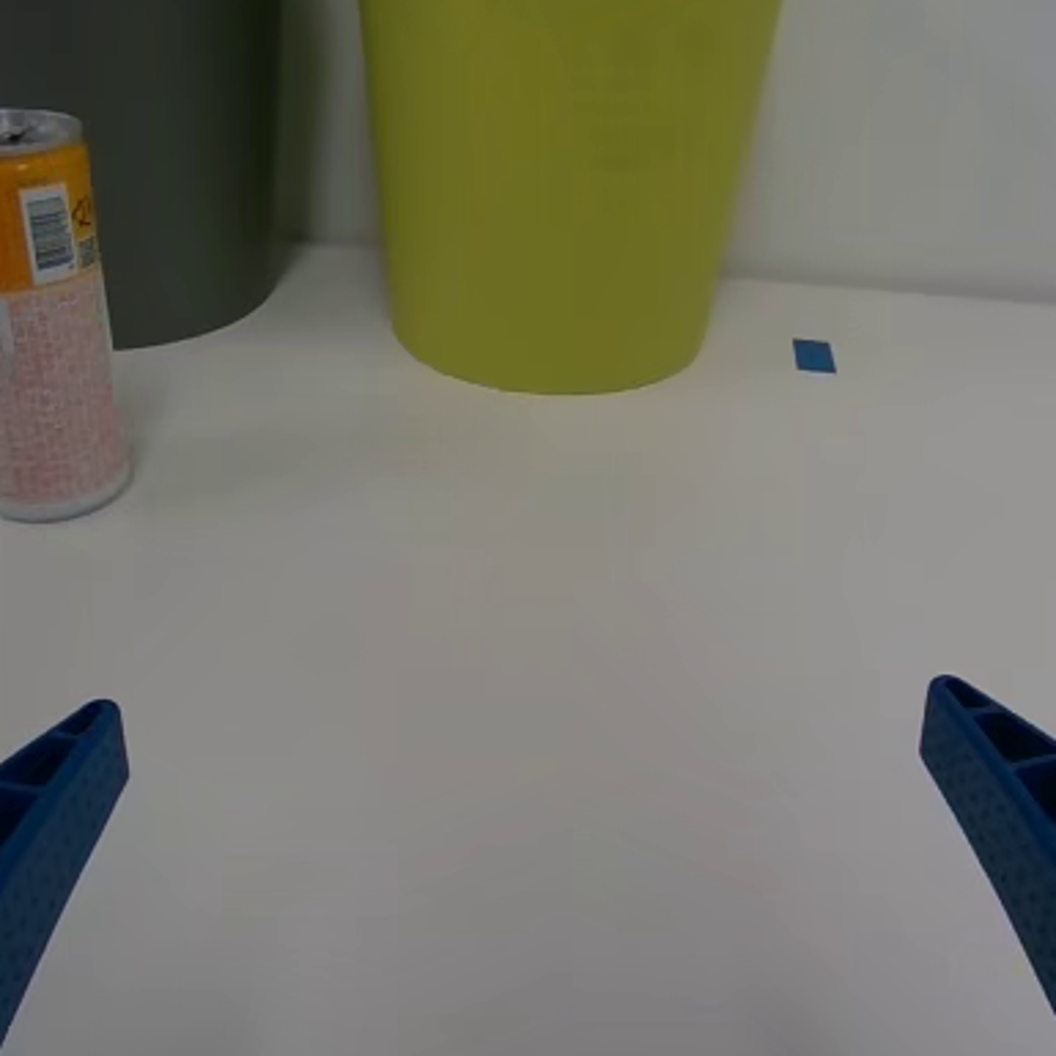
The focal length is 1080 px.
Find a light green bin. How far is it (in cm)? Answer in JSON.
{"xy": [563, 80], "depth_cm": 41.3}
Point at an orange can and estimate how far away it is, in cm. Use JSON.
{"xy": [9, 237], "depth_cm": 33.0}
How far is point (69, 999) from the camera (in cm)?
22.7
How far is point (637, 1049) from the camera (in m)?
0.225
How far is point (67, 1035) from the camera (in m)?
0.221
